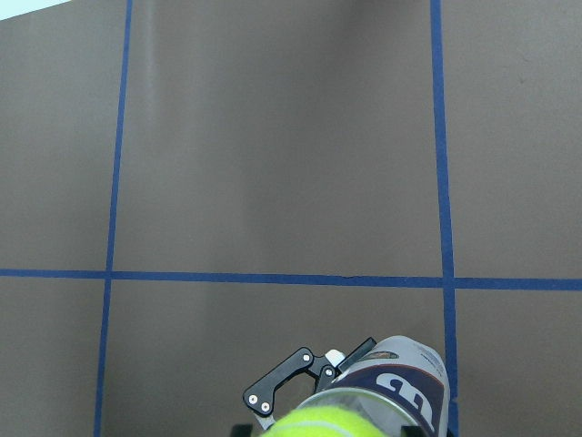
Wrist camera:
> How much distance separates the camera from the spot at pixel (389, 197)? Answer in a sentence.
Its depth is about 41.9 cm.
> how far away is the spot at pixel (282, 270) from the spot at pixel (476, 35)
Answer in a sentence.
It's about 30.6 cm.
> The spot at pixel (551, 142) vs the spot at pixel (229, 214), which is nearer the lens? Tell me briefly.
The spot at pixel (551, 142), I think.
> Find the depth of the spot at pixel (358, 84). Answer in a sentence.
The camera is 44.7 cm from the spot at pixel (358, 84).
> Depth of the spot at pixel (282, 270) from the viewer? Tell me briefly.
Around 44.8 cm.
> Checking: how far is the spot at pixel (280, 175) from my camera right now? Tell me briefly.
Looks like 46.4 cm.
